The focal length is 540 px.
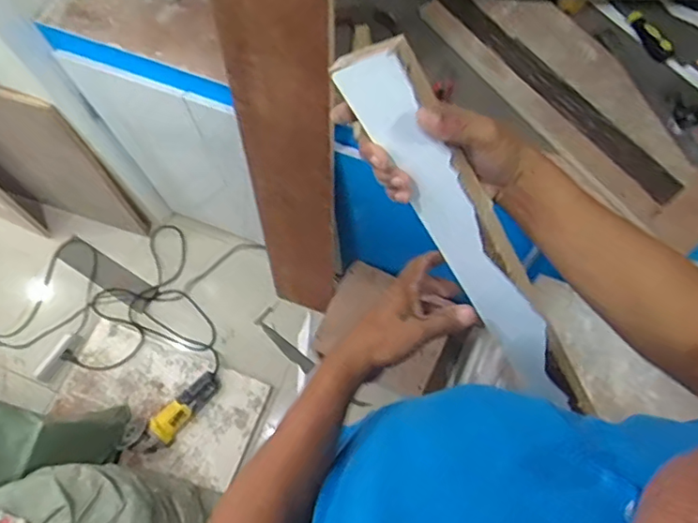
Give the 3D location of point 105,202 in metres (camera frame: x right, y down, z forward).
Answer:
(-0.718, -0.173, 1.592)

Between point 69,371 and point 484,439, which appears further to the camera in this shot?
point 69,371

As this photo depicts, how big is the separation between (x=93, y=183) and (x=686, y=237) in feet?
4.586

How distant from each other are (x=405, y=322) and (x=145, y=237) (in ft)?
4.571

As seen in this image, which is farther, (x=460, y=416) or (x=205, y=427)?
(x=205, y=427)

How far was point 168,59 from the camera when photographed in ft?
3.233

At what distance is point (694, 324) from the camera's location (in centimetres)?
44.5

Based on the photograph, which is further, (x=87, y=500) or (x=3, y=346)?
(x=3, y=346)

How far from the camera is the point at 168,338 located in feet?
5.302

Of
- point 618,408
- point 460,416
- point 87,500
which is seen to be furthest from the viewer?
point 87,500

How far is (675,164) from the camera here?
0.841 meters

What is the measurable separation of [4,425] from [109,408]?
34.1 centimetres

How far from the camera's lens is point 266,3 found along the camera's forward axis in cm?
72.7

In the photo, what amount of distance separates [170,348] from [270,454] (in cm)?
125.8

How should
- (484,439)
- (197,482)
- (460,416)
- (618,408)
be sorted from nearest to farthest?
(484,439), (460,416), (618,408), (197,482)

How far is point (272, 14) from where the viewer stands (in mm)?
739

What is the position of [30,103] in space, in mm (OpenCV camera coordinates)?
(-695, -345, 1178)

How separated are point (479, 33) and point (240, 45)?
427 mm

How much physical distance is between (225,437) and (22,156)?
946 millimetres

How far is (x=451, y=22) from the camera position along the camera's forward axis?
3.151ft

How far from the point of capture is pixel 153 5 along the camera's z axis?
102.6 cm

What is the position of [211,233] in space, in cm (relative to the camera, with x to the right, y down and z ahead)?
(-44.6, -9.0, 175.0)

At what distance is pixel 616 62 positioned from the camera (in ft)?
2.974
